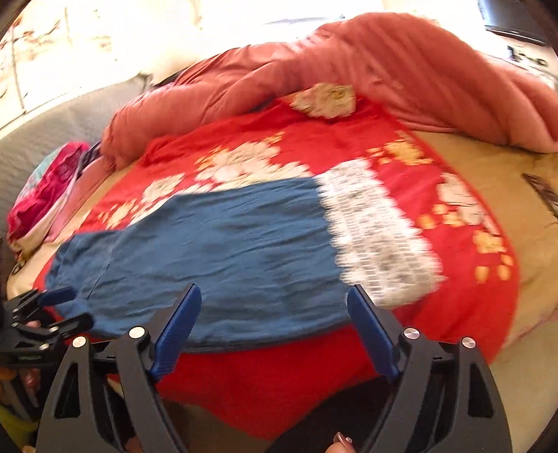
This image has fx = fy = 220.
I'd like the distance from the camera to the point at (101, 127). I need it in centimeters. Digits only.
106.1
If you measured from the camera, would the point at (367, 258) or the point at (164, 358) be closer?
point at (164, 358)
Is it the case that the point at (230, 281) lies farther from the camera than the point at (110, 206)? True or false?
false
